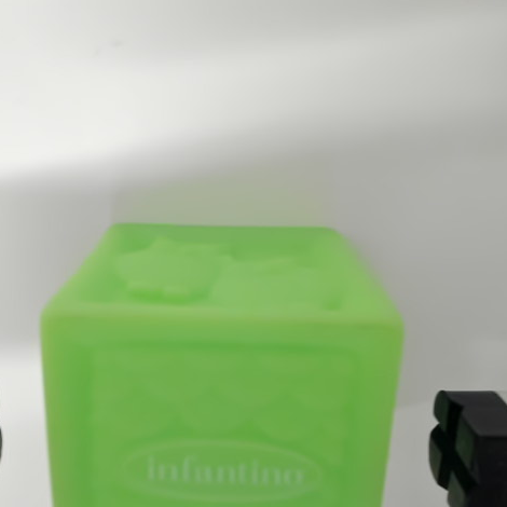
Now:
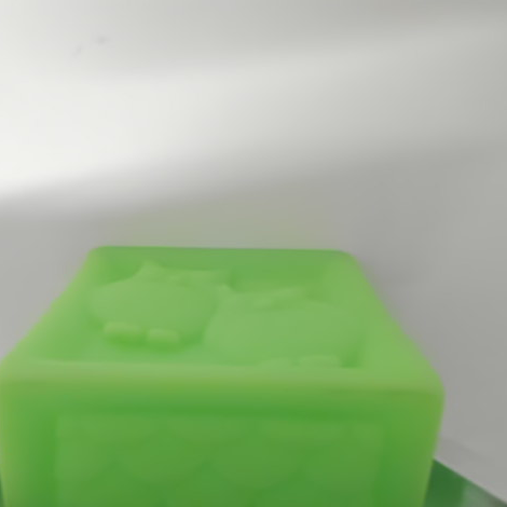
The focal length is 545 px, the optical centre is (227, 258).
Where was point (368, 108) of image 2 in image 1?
[351, 101]
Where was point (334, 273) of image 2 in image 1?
[321, 244]
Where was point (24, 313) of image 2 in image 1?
[50, 282]
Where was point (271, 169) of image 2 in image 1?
[267, 155]
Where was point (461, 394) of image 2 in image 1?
[434, 354]
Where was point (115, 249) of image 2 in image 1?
[131, 225]
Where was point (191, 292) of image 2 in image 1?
[198, 258]
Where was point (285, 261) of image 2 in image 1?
[279, 234]
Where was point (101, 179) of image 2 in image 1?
[119, 163]
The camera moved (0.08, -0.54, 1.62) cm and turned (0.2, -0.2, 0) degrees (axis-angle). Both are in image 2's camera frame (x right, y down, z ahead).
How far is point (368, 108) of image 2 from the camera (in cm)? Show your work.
Same point in image 1: (351, 101)
Lens distortion: small
Without the rotation = (351, 101) rotated by (-0.2, 0.2, 0) degrees = (353, 103)
Disparity in x = 353 - 368 = -15 px
Pixels from centre = 353 - 227 = 126 px
Depth = (focal length * move right - pixels from centre * move ahead) / disparity = (545 * 0.08 - 126 * 1.62) / (-15) = (43.6 - 204.12) / (-15) = -160.52 / (-15) = 10.7 cm
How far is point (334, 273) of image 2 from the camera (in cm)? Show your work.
Same point in image 1: (321, 244)
Lens distortion: small
Without the rotation = (321, 244) rotated by (-0.2, 0.2, 0) degrees = (323, 246)
Disparity in y = 246 - 273 = -27 px
Pixels from centre = 246 - 258 = -12 px
Depth = (focal length * move down - pixels from centre * move ahead) / disparity = (545 * (-0.54) - (-12) * 1.62) / (-27) = (-294.3 - (-19.44)) / (-27) = -274.86 / (-27) = 10.2 cm
